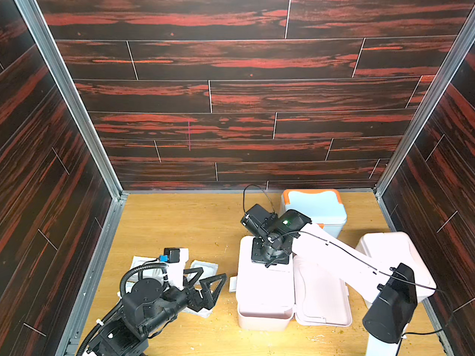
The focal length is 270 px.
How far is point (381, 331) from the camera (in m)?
0.492
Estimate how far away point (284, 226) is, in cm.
56.6
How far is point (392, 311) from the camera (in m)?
0.444
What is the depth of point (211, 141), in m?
1.030
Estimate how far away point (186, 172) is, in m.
1.163
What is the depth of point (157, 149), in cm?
107.3
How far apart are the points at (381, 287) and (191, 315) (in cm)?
59.2
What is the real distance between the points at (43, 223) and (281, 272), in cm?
70.3
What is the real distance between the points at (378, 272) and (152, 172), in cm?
94.6
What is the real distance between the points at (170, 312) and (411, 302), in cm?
46.5
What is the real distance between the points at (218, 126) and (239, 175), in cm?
25.2
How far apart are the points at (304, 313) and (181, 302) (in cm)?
37.5
